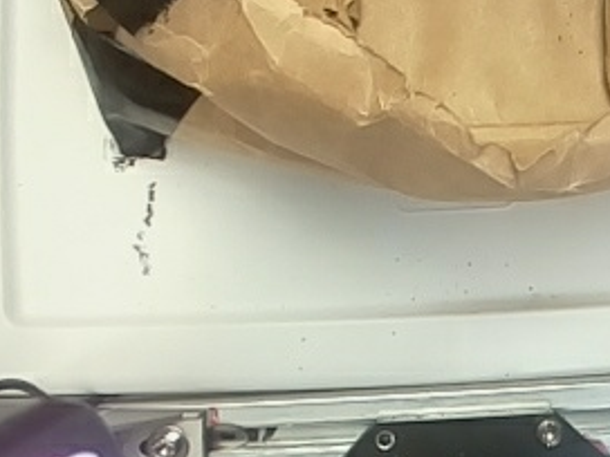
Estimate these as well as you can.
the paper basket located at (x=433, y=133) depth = 16.0 cm.
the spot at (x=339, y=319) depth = 29.4 cm.
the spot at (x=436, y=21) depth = 28.8 cm.
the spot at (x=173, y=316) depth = 30.2 cm.
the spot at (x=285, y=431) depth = 29.9 cm.
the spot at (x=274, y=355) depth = 29.7 cm.
